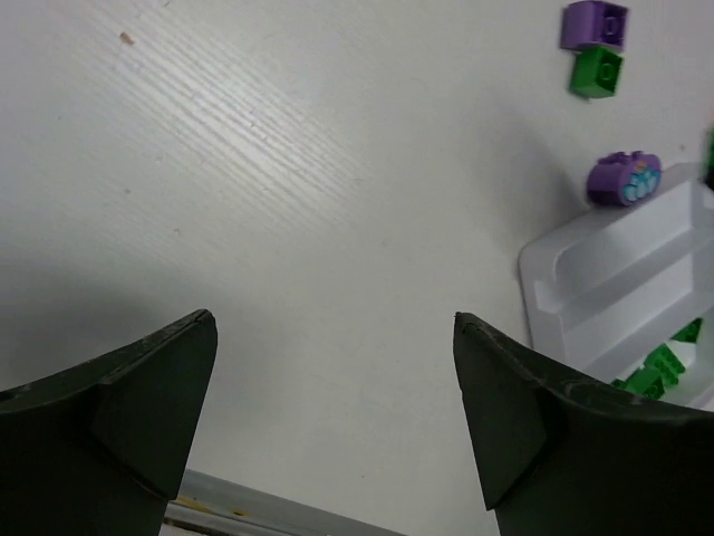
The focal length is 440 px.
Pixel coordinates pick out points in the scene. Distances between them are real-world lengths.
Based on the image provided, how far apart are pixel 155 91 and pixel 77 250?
9.7cm

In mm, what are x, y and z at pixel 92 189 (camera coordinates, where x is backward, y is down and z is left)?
(-235, -45, 139)

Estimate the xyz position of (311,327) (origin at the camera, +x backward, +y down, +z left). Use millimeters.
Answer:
(-309, 39, 26)

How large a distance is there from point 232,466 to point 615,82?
1.416ft

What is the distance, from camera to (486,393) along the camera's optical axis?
0.366 feet

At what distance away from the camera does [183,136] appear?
0.819ft

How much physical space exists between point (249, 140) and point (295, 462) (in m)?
0.231

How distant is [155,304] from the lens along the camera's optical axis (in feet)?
0.855

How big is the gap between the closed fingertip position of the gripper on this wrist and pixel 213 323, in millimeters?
40

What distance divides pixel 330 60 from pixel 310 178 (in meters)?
0.075

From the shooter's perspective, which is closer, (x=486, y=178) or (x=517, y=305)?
(x=486, y=178)

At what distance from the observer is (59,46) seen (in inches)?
8.55

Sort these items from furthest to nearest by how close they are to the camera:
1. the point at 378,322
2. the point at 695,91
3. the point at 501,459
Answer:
the point at 695,91 → the point at 378,322 → the point at 501,459

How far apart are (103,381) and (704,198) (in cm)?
59.6

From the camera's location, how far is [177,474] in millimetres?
118

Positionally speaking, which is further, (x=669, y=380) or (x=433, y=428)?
(x=669, y=380)

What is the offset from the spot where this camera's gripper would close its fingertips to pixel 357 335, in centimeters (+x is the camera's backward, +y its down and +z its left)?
(-17.8, 3.0, -1.2)

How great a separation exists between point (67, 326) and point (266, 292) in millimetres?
114

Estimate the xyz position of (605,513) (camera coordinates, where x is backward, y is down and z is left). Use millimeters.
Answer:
(-65, 36, -38)

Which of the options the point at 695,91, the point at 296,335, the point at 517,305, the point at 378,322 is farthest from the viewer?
the point at 695,91

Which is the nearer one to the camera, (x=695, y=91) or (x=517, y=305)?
(x=517, y=305)

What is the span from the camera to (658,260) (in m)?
0.455

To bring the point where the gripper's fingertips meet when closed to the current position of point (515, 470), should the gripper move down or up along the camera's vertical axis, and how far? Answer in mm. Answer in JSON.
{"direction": "down", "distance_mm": 25}

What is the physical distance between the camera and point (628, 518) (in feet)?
0.198

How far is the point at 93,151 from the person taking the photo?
0.761 feet

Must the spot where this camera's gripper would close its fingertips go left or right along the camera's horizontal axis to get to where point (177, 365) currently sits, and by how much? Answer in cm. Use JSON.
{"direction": "left", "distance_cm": 4.0}

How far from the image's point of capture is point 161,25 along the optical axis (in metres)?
0.234
